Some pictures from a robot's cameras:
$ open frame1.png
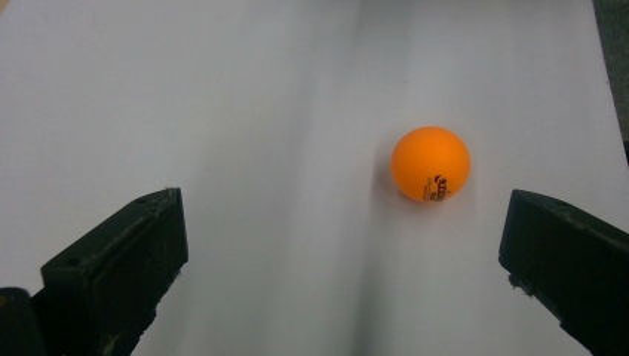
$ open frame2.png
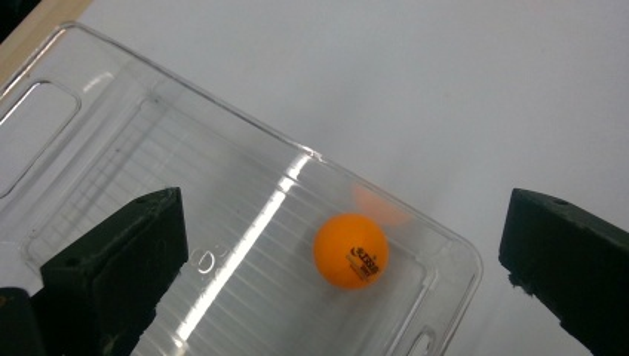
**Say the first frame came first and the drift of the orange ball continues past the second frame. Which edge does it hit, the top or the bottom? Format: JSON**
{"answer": "the bottom"}

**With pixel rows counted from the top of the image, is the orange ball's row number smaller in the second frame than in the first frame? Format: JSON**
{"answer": "no"}

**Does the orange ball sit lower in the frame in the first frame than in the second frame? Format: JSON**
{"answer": "no"}

